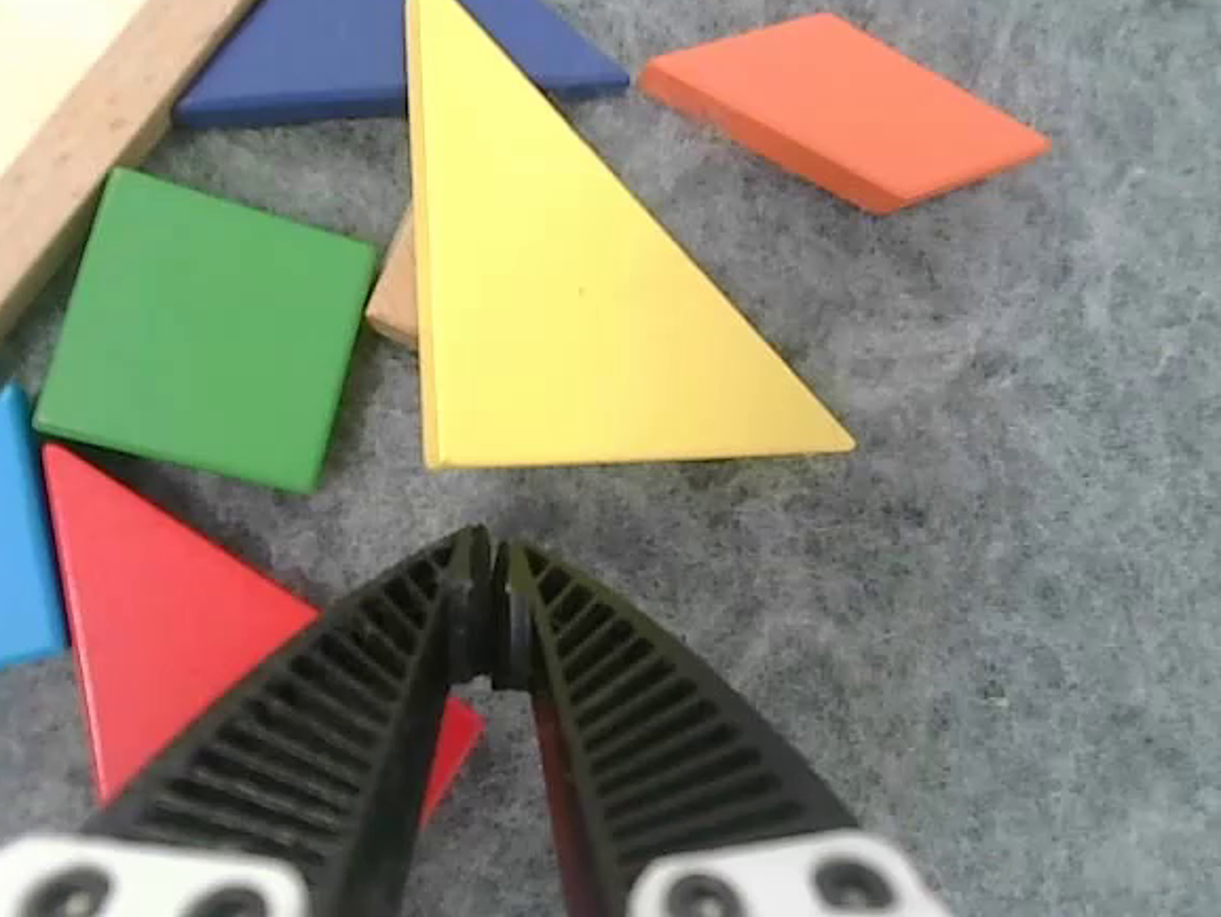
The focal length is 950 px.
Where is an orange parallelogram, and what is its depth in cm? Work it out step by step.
Location: (841, 104)
Edge pixels: (806, 179), (882, 40)
Span in pixels = sqrt((882 - 806)**2 + (179 - 40)**2) = 158 px
True span ~ 2.6 cm
Distance = focal length * true span / span in pixels = 950 * 2.6 / 158 = 15.6 cm
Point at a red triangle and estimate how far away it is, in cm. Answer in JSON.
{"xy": [165, 620], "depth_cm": 12.1}
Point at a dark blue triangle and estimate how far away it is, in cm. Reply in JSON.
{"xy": [364, 30], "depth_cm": 13.6}
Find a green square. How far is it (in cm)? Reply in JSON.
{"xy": [210, 328], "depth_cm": 12.6}
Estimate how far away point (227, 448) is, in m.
0.125
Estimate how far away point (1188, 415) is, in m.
0.176
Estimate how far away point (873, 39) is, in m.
0.158
